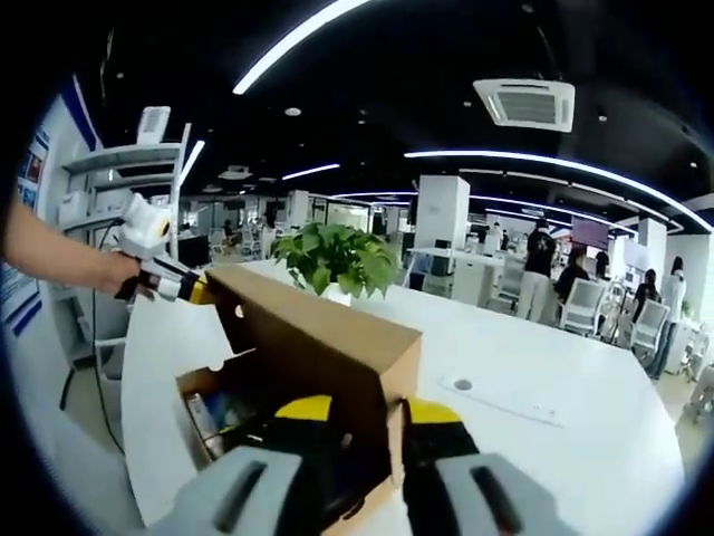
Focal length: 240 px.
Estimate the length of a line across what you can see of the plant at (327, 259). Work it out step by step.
Actual size ≈ 37.2 cm
Edges: (272, 254), (395, 265)
Size in the image = sqrt((395 - 272)^2 + (265 - 254)^2) = 123 px
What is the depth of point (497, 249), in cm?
492.3
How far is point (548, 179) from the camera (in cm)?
350.5
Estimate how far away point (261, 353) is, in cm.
33.3
